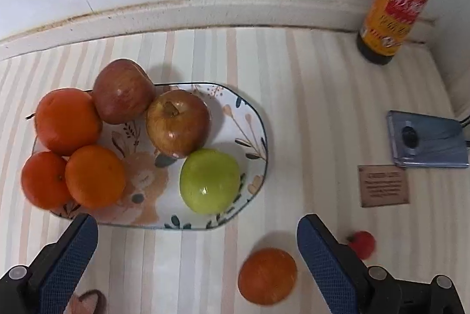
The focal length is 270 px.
Q1. Turn the picture upside down. Is the small card @ (x=382, y=184) now to the left or right of the green fruit @ (x=209, y=180)?
A1. left

Q2. Does moving the green fruit @ (x=209, y=180) rightward, as the camera sees it, eat into the gap between it and the small card @ (x=382, y=184)?
A2. yes

Q3. Gust hitting the patterned oval plate @ (x=151, y=201) on its centre-facing side: would it move left or right in the photo?
A3. left

Q4. Between saying the sauce bottle @ (x=391, y=7) is on the photo's right and saying it is on the photo's left, which is accurate, the second or the first?
A4. the first

